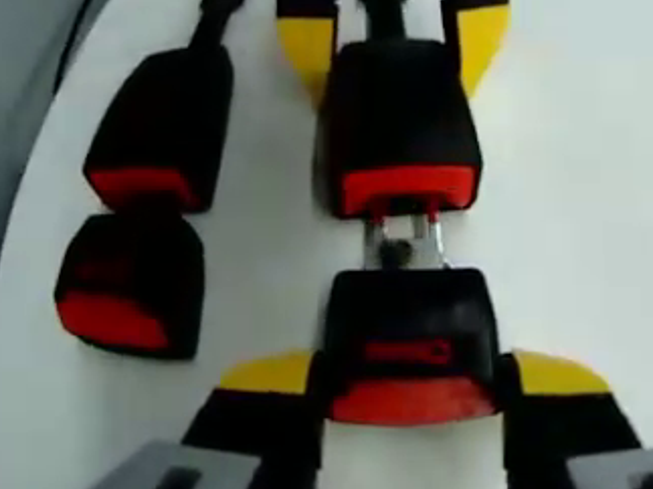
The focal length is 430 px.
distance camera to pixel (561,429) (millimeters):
69
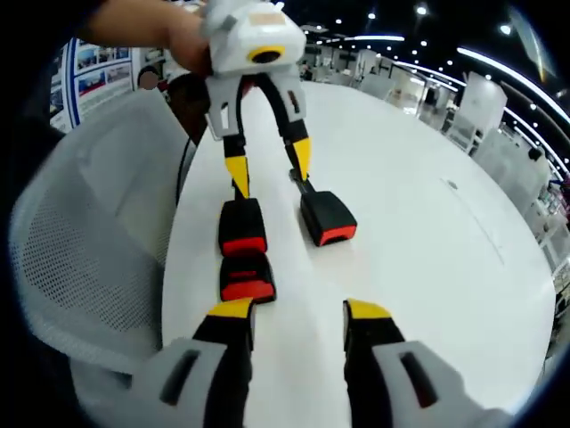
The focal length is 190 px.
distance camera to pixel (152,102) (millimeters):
231
